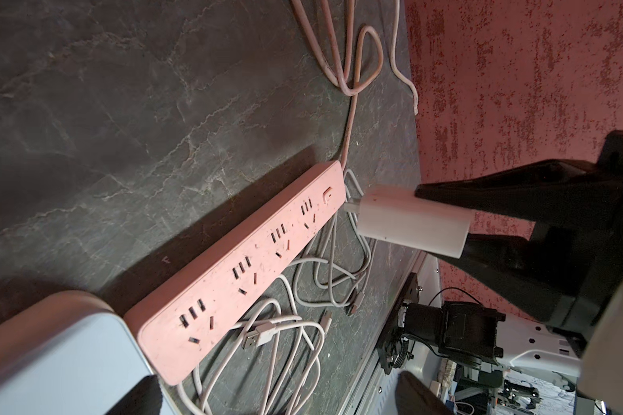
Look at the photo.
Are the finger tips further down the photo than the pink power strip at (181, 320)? yes
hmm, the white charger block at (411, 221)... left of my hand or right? right
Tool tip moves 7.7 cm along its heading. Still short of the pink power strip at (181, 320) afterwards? no
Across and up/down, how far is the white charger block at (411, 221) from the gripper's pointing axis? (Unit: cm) 7.8 cm right and 2.5 cm up
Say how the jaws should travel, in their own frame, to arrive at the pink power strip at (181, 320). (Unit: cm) 5.4 cm left, 2.1 cm down and 5.3 cm forward
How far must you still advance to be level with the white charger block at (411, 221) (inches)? 3.1 in
